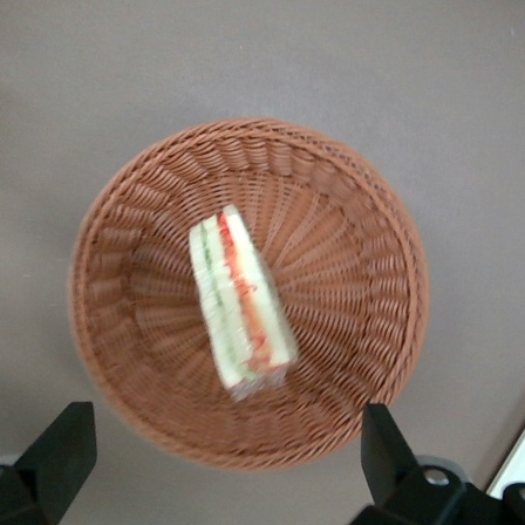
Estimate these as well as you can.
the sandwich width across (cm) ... 5
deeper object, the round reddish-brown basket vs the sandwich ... round reddish-brown basket
